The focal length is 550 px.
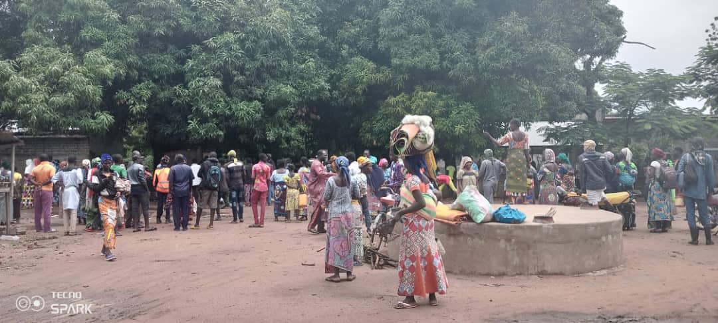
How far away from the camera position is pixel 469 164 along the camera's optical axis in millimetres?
12156

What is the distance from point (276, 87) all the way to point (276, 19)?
2.35 m

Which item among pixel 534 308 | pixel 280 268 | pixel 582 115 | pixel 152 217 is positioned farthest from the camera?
pixel 582 115

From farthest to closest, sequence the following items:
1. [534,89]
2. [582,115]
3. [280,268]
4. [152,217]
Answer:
[582,115], [534,89], [152,217], [280,268]

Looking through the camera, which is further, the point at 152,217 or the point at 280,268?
the point at 152,217

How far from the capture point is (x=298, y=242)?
1061 cm

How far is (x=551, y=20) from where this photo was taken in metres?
19.4

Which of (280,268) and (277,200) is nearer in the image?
(280,268)

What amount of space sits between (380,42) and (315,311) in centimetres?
1499

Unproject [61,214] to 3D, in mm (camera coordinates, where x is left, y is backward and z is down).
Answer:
(8165, -15086, 1450)

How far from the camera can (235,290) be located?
675cm

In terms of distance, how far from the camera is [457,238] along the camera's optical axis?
24.0 ft

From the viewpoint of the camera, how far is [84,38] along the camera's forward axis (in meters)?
17.2

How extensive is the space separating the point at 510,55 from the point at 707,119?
9.65 meters

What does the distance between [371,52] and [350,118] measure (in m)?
2.92

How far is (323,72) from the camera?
20281mm

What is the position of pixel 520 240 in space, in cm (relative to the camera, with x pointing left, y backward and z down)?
(-207, -702, 101)

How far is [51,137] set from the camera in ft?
67.8

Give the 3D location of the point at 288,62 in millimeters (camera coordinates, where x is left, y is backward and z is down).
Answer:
(2568, -20125, -3639)

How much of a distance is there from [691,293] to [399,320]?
351 cm

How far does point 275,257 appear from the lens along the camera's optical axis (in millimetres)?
9078

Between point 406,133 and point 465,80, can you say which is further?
point 465,80

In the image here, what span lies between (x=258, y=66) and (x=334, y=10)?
4.26m
